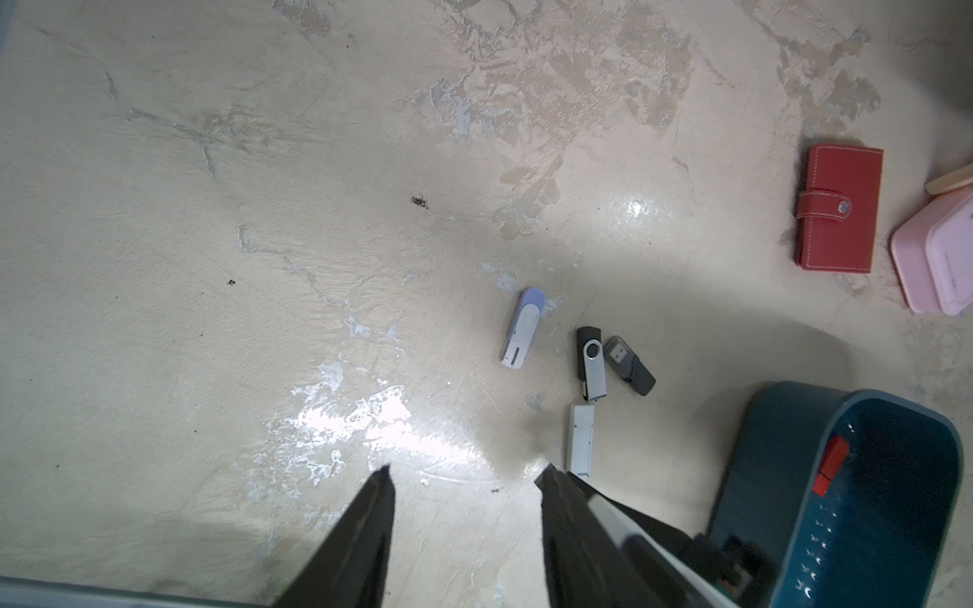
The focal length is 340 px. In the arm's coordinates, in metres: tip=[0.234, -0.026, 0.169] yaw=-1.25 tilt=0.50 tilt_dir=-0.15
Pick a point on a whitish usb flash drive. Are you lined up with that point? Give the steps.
Whitish usb flash drive: at (525, 321)
Where the gripper would land: (424, 364)
Offset right in the image: about 0.075 m
Offset up in the image: about 0.028 m
Image right, in the arm's axes = (cos(yaw), sin(yaw)) = (cos(-1.25), sin(-1.25)) = (0.315, -0.949)
Image up, in the arm's axes = (-sin(yaw), cos(yaw)) = (0.949, 0.315)
Move = offset right * image right + offset up * image up = 0.075 * (0.315, -0.949) + 0.028 * (0.949, 0.315) = (0.050, -0.062) m
Target = tip + move = (0.234, -0.026) + (0.050, -0.062) = (0.284, -0.088) m
Distance to move = sqrt(0.050^2 + (-0.062)^2) = 0.080 m
Lined up (within 0.02 m)? 0.080 >= 0.02, so no
